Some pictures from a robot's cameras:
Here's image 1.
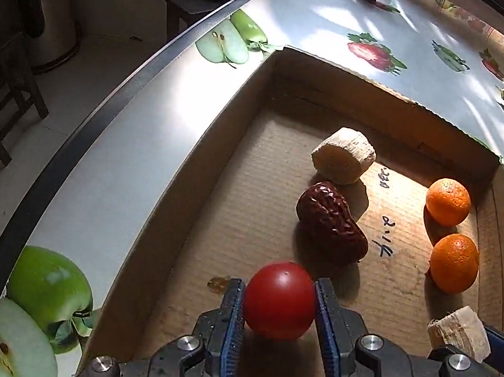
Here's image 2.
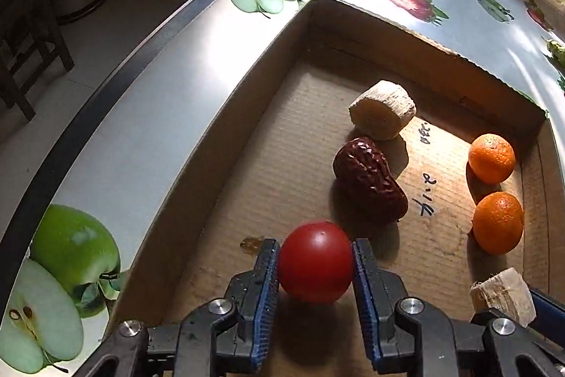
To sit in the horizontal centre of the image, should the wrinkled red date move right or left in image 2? left
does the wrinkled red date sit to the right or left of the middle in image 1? right
